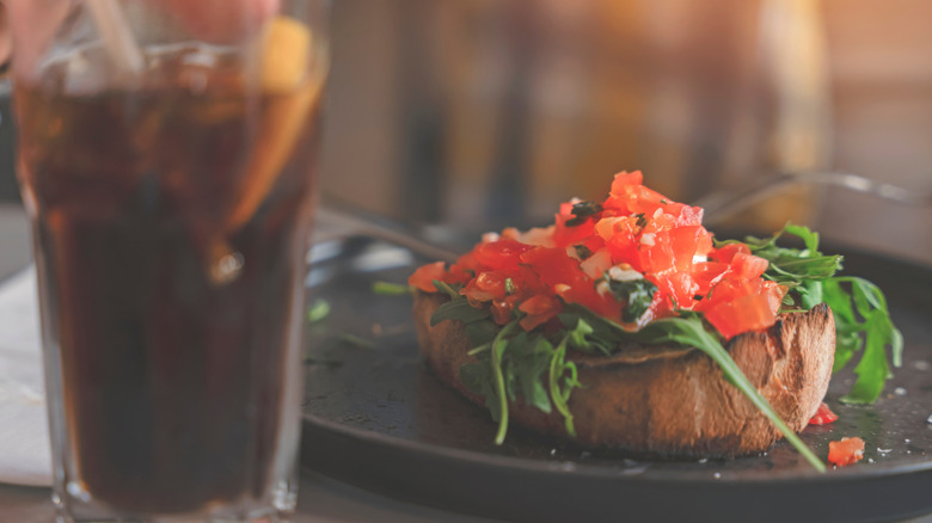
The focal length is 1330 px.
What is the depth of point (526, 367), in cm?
39.9
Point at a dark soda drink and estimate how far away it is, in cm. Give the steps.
Pixel: (170, 281)
Edge pixels: (166, 59), (177, 510)
Apparent span = sqrt((177 - 166)^2 + (510 - 59)^2) = 451 px
True span: about 11.0 cm
Depth = focal length * true span / apparent span = 1330 * 11.0 / 451 = 32.4 cm
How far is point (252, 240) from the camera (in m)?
0.323
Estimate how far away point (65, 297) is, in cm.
32.6
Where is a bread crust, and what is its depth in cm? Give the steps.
Pixel: (668, 388)
Edge pixels: (428, 363), (822, 392)
Apparent span = sqrt((822 - 428)^2 + (392 - 363)^2) = 395 px
True span: about 11.8 cm
Depth = focal length * true span / apparent span = 1330 * 11.8 / 395 = 39.7 cm
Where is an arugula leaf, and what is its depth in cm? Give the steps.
Pixel: (727, 364)
Edge pixels: (660, 319), (825, 467)
Apparent span = sqrt((825 - 660)^2 + (467 - 319)^2) = 222 px
True span: about 6.4 cm
Depth = focal length * true span / apparent span = 1330 * 6.4 / 222 = 38.3 cm
